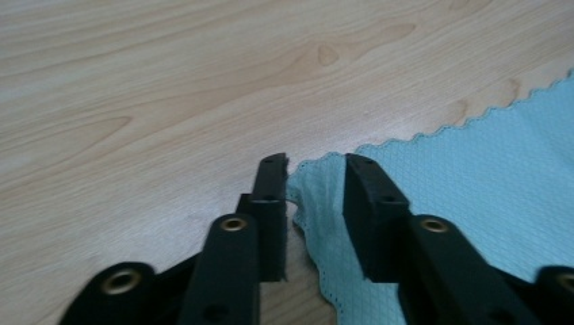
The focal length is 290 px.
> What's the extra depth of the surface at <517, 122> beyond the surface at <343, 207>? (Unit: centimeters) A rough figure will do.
3 centimeters
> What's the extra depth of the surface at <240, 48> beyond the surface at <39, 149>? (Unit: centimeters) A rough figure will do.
3 centimeters
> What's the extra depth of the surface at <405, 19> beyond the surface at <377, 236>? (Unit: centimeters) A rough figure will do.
10 centimeters
